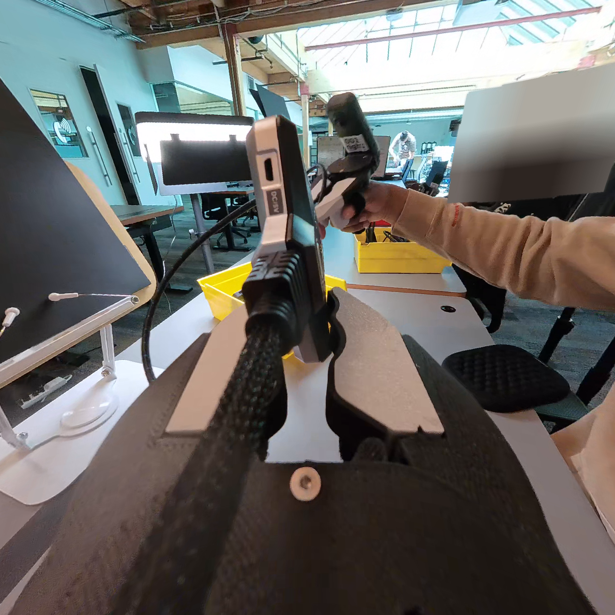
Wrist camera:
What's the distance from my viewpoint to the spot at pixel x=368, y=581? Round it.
4 cm
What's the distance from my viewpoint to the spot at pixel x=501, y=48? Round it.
452 cm
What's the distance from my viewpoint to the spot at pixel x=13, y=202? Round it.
31 cm
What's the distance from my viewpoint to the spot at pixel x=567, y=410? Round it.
45 cm
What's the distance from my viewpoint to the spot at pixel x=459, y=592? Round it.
4 cm
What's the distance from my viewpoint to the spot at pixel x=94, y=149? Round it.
419 cm
